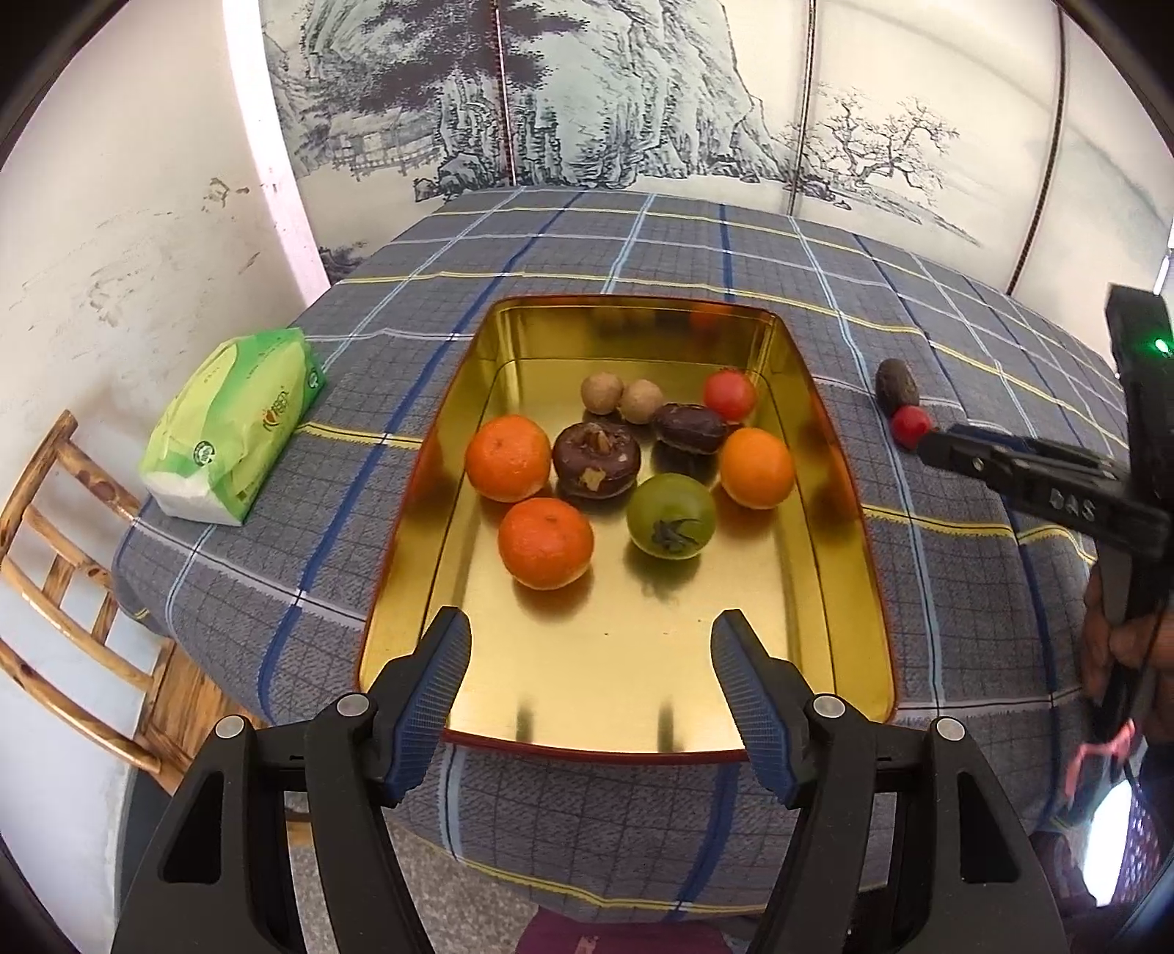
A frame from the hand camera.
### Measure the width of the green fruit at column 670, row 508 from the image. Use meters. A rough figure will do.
about 0.04 meters

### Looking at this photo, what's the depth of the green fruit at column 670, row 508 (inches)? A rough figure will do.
about 7 inches

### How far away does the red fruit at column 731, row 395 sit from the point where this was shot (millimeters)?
about 231 millimeters

